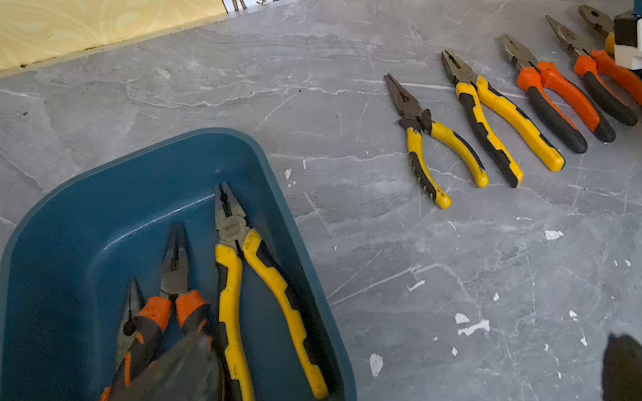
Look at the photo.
What's the straight distance from the teal storage box @ (70, 228) over to the spot at pixel (171, 241)? Tell me briefly.
0.065 m or so.
How far is the teal storage box @ (70, 228) from where the picture was taken? Tell me briefly.
Maybe 0.337 m.
I'd like to know how much farther the spot at pixel (158, 55) is than the spot at pixel (221, 265) from where the camera is. Tell me briefly.
The gap is 0.168 m.
Which is closer: the spot at pixel (153, 220), the spot at pixel (253, 20)? Tell me briefly.
Going with the spot at pixel (153, 220).
